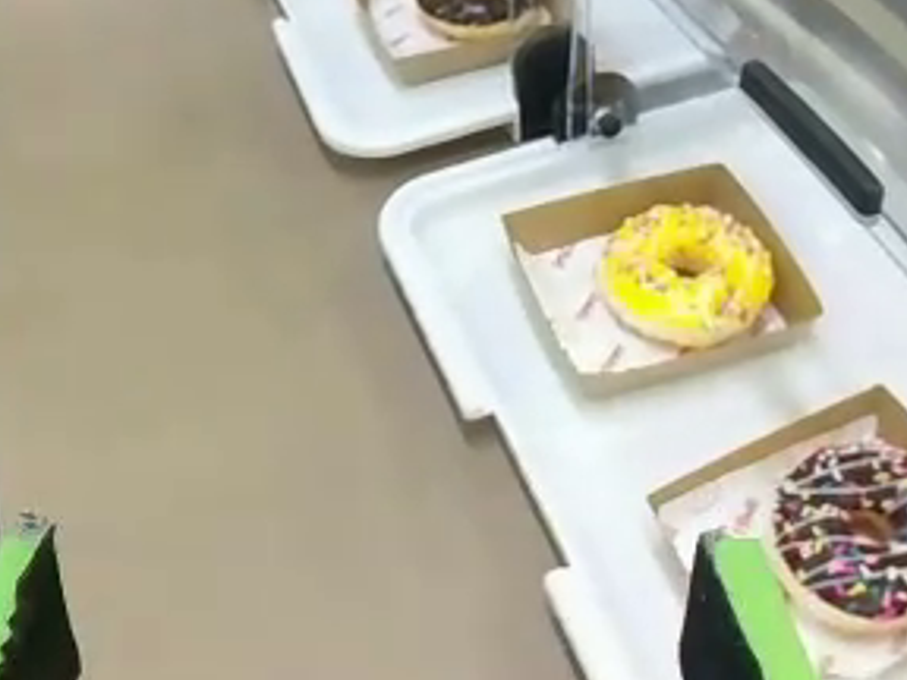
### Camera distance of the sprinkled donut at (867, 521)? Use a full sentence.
The photo places the sprinkled donut at (867, 521) at a depth of 473 millimetres.

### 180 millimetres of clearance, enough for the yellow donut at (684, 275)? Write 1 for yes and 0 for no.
1

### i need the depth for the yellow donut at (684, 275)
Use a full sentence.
Looking through the camera, the yellow donut at (684, 275) is about 620 millimetres away.

